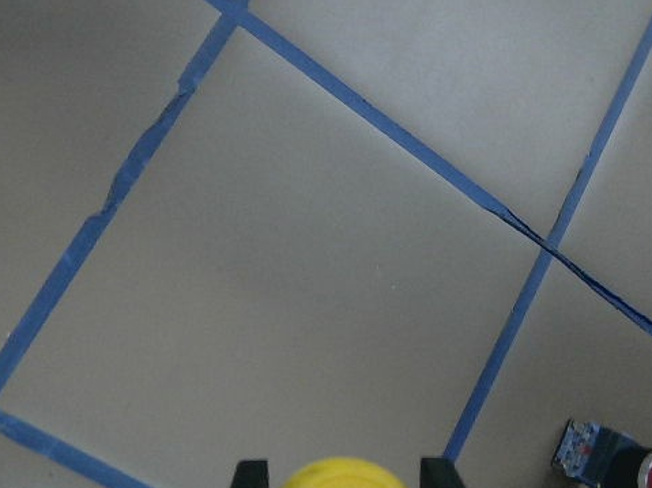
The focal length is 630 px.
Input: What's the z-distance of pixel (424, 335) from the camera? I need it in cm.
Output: Roughly 37.6 cm.
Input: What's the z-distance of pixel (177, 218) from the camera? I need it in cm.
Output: Roughly 32.8 cm.
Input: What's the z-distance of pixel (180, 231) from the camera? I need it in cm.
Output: Roughly 32.8 cm.
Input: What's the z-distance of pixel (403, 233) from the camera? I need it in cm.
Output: Roughly 37.6 cm.
